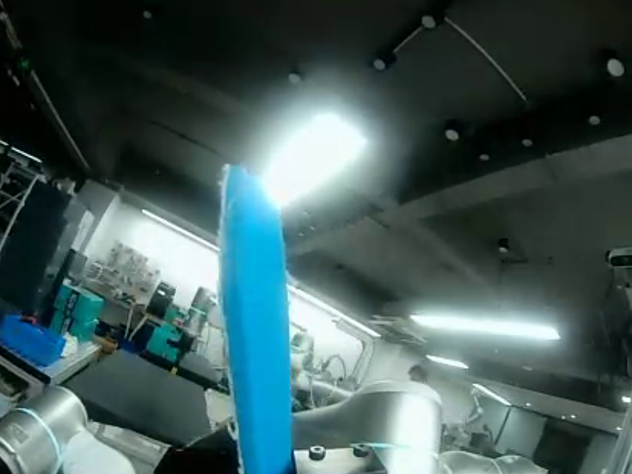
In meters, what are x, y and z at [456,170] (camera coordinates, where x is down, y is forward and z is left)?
(-0.557, 2.377, -1.119)

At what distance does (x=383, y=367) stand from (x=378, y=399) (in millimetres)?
5245

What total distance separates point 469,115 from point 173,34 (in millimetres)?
2342

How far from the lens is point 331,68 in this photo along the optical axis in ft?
6.989

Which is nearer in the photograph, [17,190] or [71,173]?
[17,190]

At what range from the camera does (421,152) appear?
99.37 inches

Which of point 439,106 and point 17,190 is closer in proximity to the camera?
point 439,106

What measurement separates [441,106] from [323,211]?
7.504 feet

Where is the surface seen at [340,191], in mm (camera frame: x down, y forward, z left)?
(-495, 3527, -272)

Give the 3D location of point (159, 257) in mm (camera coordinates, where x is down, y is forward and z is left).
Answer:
(260, 4505, 2347)

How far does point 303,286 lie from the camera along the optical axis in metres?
5.057

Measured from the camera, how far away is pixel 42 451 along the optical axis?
203mm

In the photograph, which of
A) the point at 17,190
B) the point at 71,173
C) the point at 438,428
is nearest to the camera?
the point at 438,428

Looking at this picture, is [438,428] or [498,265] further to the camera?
[498,265]

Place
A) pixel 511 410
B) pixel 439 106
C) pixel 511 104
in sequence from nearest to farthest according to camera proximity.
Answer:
pixel 511 104 → pixel 439 106 → pixel 511 410

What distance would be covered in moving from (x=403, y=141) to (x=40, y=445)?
2.721 metres

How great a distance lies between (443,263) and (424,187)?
1460 millimetres

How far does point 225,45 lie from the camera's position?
7.158 ft

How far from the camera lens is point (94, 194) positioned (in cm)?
435.0

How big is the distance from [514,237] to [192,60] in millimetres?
3460

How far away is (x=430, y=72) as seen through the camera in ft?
5.993

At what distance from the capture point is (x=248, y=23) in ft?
6.389

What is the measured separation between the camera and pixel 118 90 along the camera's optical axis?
2.932 meters
